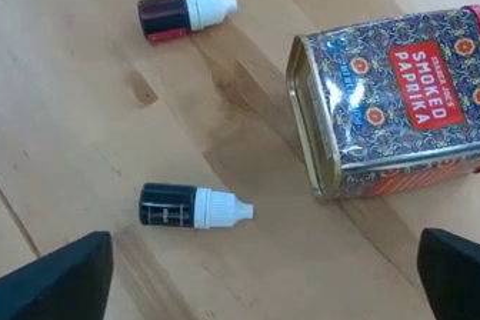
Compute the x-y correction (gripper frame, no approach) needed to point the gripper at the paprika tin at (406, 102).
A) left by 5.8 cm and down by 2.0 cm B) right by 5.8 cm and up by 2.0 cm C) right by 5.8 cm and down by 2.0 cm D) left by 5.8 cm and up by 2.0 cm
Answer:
B)
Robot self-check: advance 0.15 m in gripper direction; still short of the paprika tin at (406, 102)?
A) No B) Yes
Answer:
A)
